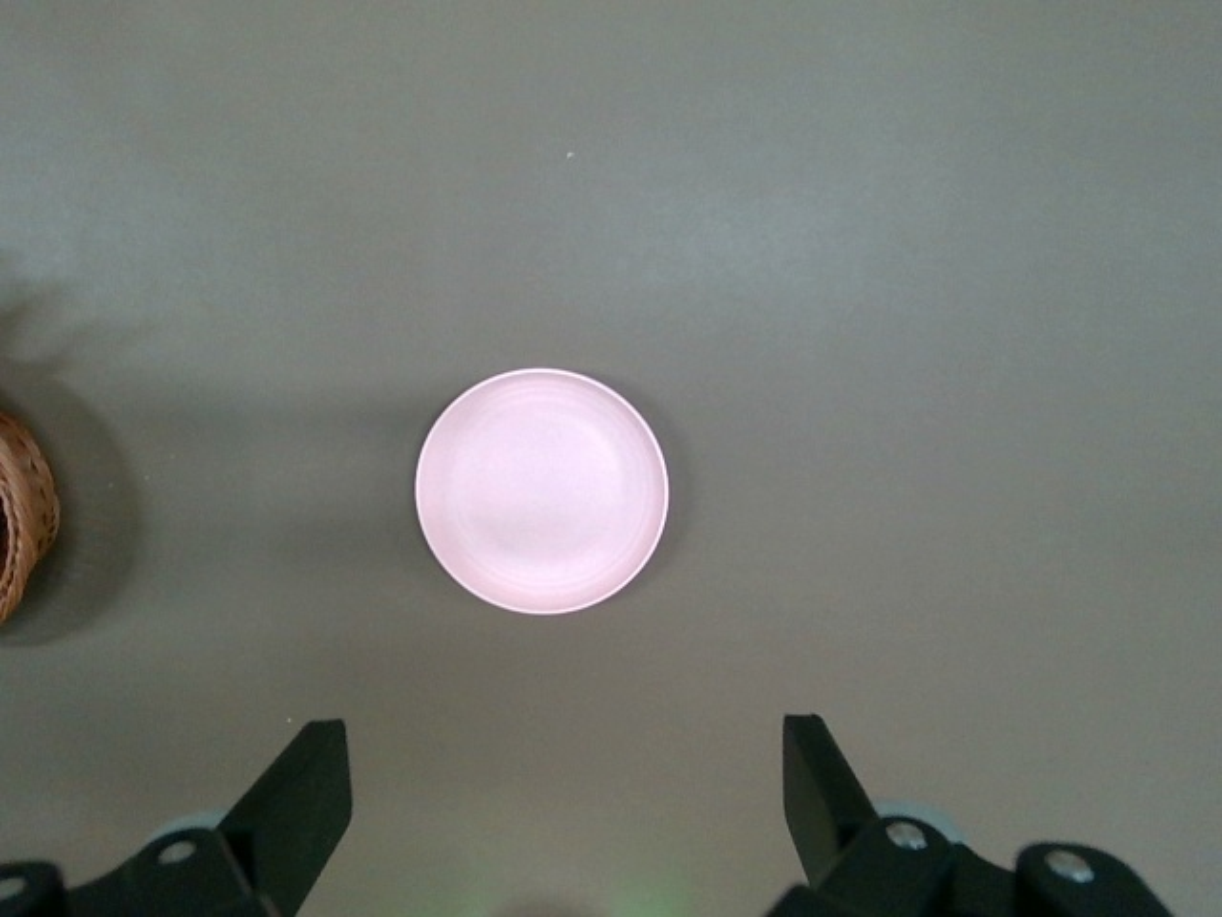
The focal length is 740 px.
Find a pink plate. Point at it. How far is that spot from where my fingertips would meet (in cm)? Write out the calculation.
Where the fingertips would meet: at (567, 730), depth ≈ 16.4 cm
Pink plate: at (541, 493), depth ≈ 59.3 cm
Forward = object depth - fingertip depth = 59.3 - 16.4 = 42.9 cm
Right of the fingertips ≈ -4.9 cm
Down from the fingertips ≈ -3.4 cm
Total distance = √(forward² + right² + down²) = √(42.9² + (-4.9)² + (-3.4)²) = 43.3 cm
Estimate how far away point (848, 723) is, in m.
0.640
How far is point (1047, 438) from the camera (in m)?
0.592
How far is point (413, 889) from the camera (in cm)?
67.3
